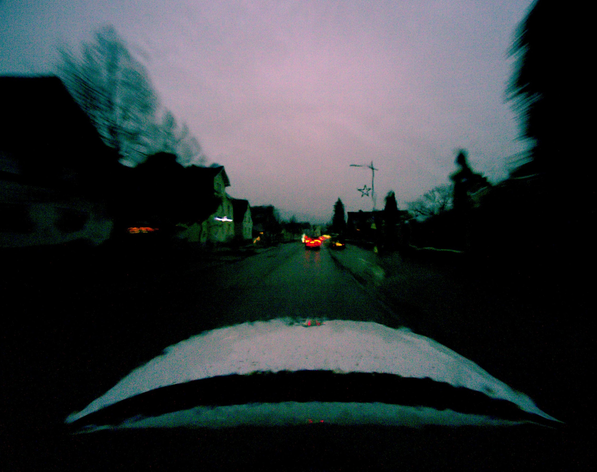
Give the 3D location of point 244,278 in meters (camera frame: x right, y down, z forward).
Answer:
(-2.20, 1.63, 8.37)

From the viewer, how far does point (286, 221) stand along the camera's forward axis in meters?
70.5

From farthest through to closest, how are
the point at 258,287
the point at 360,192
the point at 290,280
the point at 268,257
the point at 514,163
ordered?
the point at 360,192, the point at 268,257, the point at 290,280, the point at 258,287, the point at 514,163

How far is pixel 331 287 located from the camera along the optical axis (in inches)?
268

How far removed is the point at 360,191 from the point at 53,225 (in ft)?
72.7

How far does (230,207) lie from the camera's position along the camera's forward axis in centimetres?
4133

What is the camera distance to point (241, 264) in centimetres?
1338

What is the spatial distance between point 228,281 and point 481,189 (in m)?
12.3

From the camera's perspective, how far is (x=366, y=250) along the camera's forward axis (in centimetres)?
2142

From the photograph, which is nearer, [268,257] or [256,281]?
[256,281]

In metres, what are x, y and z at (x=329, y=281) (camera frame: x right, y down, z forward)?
(0.93, 1.58, 7.63)

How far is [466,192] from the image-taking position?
10.5 m

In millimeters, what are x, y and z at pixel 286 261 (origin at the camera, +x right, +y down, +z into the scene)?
(-982, 1657, 13852)

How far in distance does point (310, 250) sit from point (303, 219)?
21519 mm

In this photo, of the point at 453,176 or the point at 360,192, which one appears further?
the point at 360,192

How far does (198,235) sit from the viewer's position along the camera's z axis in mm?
30619

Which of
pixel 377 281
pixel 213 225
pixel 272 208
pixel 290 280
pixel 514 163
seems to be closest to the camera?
pixel 514 163

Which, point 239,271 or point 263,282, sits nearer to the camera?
point 263,282

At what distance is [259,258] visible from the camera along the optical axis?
1743 cm

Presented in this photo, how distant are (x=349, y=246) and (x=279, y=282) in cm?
1985

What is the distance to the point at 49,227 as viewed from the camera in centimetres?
1279

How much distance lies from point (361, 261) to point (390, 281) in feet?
19.3

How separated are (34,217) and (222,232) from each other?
26.5 m
